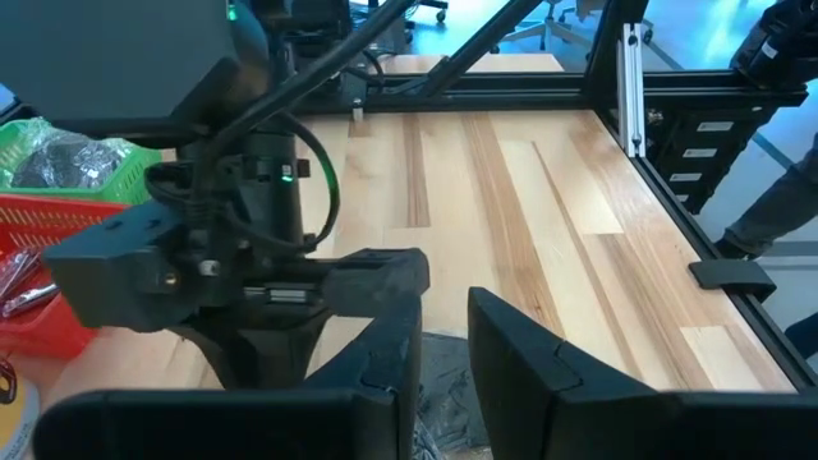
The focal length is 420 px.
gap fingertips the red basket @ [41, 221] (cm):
39
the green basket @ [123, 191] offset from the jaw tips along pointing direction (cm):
25
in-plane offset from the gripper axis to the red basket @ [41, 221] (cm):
left by 32; down by 5
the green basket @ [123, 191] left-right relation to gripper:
left
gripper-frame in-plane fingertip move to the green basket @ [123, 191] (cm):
left by 26; down by 3
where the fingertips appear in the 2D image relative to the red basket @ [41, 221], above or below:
below
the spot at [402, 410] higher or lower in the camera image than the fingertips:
lower
